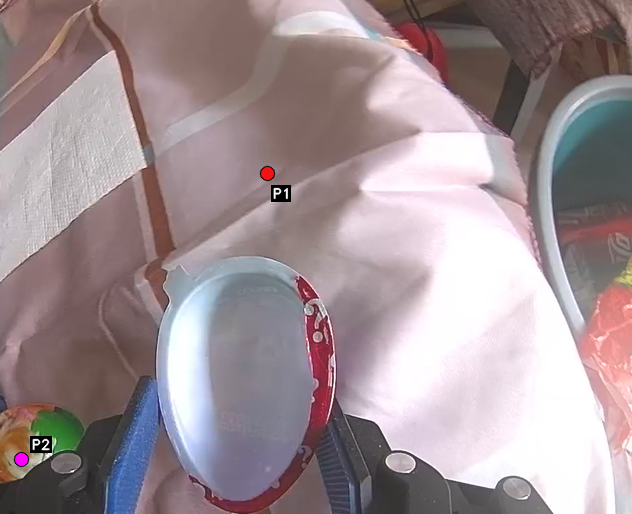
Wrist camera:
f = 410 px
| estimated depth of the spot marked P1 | 16.8cm. |
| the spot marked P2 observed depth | 12.6cm. |
